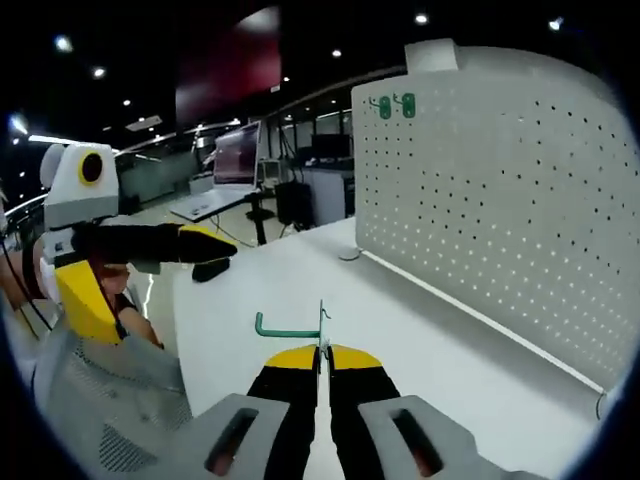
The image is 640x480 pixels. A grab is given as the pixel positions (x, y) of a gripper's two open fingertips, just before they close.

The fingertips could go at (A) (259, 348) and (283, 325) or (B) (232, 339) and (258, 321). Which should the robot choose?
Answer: A

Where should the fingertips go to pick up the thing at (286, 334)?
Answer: [[262, 349], [286, 325]]

